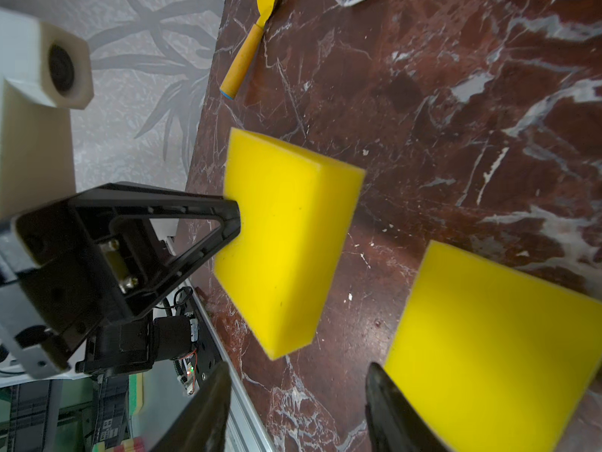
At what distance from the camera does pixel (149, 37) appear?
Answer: 20.7 inches.
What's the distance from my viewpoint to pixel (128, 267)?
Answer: 5.3 inches.
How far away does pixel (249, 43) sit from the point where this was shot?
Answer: 14.8 inches.
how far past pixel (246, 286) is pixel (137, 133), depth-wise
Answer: 16.8 inches.
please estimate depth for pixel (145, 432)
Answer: 24.4 inches.
